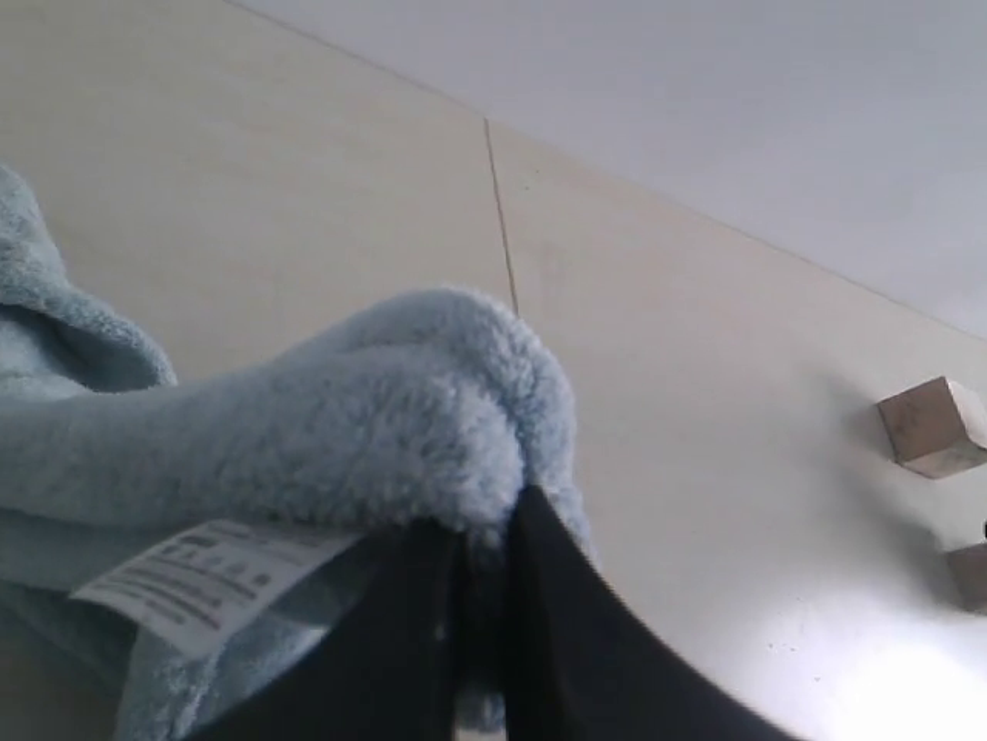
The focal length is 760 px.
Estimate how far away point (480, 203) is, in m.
0.63
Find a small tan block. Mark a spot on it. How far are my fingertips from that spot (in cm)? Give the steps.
Where the fingertips would meet: pixel (488, 541), depth ~ 12.0 cm
Small tan block: pixel (936, 420), depth ~ 82.1 cm
Forward = object depth - fingertip depth = 82.1 - 12.0 = 70.1 cm
Right of the fingertips ~ 47.7 cm
Down from the fingertips ~ 5.5 cm
Total distance = sqrt(forward**2 + right**2 + down**2) = sqrt(70.1**2 + 47.7**2 + 5.5**2) = 85.0 cm
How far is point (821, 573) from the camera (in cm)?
65.9
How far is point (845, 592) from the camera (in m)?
0.67
